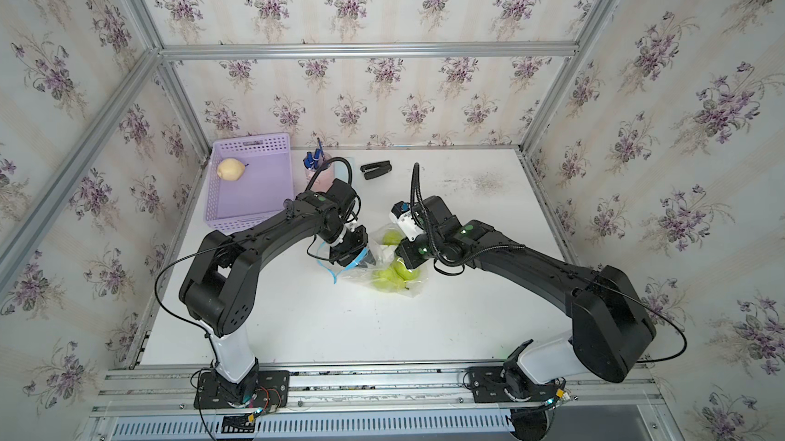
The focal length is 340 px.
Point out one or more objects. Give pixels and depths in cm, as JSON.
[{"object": "aluminium mounting rail", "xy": [382, 403], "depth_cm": 73.7}, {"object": "black stapler", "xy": [376, 169], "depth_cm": 113.7}]
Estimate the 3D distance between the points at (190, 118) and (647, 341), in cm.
123.3
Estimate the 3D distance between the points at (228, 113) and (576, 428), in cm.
125.9
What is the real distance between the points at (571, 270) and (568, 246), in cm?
65.8
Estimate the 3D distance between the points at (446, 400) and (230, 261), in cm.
57.7
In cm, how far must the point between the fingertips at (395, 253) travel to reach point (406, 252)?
10.9
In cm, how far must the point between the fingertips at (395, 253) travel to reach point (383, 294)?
11.4
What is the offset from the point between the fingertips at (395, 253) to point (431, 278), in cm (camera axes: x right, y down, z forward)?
10.4, 8.1, 5.8
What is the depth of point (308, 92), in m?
1.10
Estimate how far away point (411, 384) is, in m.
0.76
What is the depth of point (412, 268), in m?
0.75
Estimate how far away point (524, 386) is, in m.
0.66
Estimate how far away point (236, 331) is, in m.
0.50
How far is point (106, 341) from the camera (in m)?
0.78
